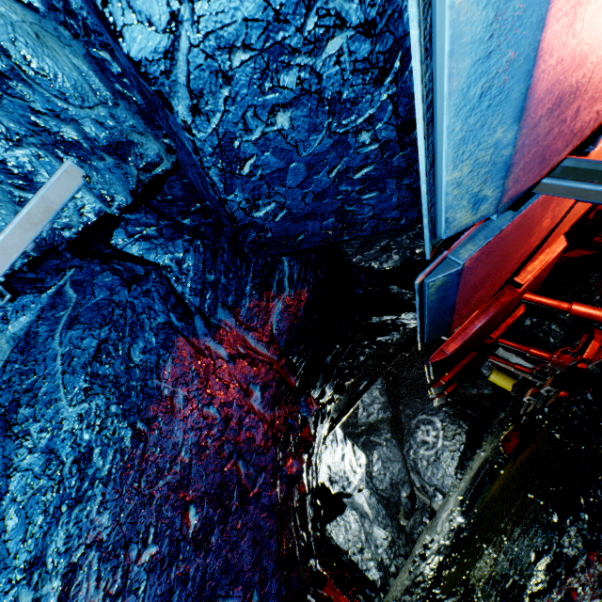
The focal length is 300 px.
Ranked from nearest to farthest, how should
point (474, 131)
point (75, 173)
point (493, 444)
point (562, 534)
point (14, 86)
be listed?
1. point (474, 131)
2. point (14, 86)
3. point (75, 173)
4. point (562, 534)
5. point (493, 444)

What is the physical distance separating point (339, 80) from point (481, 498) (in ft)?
39.5

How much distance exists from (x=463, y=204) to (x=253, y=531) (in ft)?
7.39

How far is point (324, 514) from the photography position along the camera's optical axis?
11.7 m

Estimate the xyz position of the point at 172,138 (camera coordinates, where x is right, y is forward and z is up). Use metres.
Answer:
(-0.56, 1.30, 0.70)

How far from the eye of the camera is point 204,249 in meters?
2.06

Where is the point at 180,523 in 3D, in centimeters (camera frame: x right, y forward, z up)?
(-63, 158, -116)

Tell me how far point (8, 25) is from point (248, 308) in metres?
1.80

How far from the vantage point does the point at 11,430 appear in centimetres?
129

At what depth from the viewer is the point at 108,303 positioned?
5.33ft

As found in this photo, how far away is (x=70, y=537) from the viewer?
4.06 feet

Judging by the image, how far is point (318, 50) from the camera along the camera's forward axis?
891 mm

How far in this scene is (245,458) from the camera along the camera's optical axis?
6.44ft

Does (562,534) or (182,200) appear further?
(562,534)

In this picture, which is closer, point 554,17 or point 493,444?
point 554,17

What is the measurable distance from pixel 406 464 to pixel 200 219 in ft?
54.7

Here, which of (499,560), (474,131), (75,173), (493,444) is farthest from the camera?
(493,444)

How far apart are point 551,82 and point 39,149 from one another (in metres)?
2.28

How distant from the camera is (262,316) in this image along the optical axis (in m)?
2.46

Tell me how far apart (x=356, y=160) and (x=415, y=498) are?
56.6ft

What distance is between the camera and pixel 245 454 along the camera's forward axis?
6.47 feet

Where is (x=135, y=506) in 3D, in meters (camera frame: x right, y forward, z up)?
(-0.78, 1.43, -0.98)

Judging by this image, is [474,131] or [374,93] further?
[474,131]
